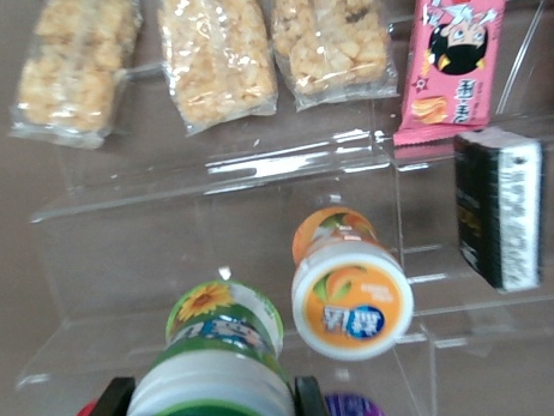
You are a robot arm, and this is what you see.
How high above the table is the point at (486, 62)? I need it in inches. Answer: Approximately 2.6in.
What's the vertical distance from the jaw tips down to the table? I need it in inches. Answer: Approximately 9.2in.
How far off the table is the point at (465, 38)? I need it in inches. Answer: Approximately 2.6in.
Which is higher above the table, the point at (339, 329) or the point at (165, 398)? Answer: The point at (165, 398).
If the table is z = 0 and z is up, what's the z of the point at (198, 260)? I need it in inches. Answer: Approximately 0.0in.
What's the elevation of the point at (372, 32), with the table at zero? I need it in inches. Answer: Approximately 2.0in.
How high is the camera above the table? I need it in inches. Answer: Approximately 14.3in.
